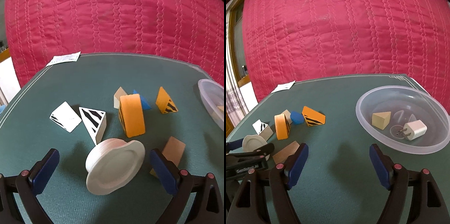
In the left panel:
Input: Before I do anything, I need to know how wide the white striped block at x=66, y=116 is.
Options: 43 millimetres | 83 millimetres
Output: 43 millimetres
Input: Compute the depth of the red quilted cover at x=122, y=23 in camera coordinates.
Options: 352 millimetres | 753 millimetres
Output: 352 millimetres
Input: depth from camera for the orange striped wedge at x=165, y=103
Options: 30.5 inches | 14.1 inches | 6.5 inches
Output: 6.5 inches
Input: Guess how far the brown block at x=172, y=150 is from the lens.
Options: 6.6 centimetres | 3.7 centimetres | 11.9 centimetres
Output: 11.9 centimetres
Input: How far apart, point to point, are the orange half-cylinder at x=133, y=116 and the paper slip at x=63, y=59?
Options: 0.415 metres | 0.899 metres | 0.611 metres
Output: 0.415 metres
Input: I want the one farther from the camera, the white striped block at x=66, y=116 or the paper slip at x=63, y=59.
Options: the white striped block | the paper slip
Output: the paper slip
